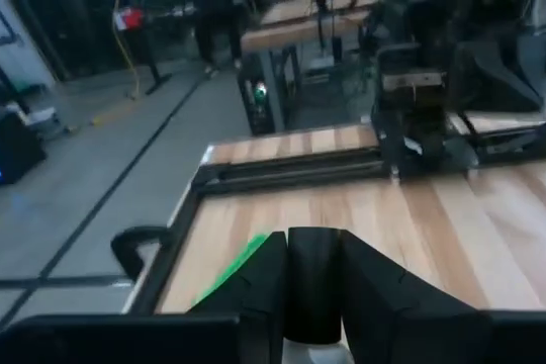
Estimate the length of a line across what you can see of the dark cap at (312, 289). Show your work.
Physical size ~ 3.1 cm
Endpoints: (311, 343), (314, 228)
Apparent size = sqrt((314 - 311)**2 + (343 - 228)**2) = 115 px
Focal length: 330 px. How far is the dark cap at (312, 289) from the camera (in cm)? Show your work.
Distance = focal length * physical size / apparent size = 330 * 3.1 / 115 = 8.9 cm
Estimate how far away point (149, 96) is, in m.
4.060
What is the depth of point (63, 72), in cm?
455.1
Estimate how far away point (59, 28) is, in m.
4.232
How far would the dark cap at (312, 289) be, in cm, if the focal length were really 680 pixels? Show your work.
Distance = focal length * physical size / apparent size = 680 * 3.1 / 115 = 18.3 cm
